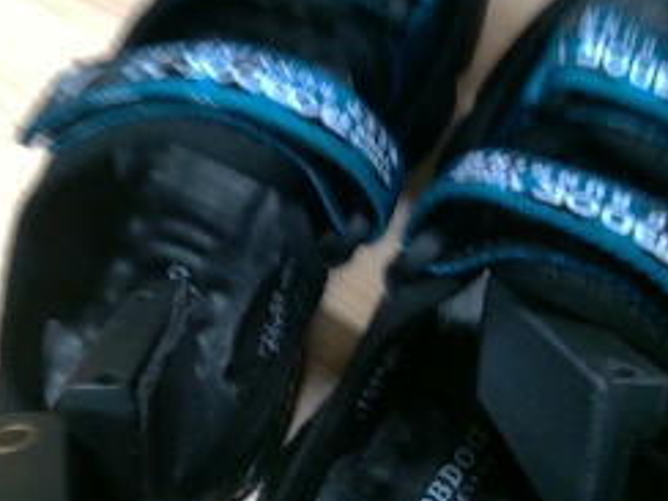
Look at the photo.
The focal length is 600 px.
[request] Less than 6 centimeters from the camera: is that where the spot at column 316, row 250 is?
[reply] No.
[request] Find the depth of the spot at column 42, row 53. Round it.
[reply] 19 centimeters.
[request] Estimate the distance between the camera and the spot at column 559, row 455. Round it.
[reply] 8 centimeters.
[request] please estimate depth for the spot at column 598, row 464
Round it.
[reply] 7 centimeters.
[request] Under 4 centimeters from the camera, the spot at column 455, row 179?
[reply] No.
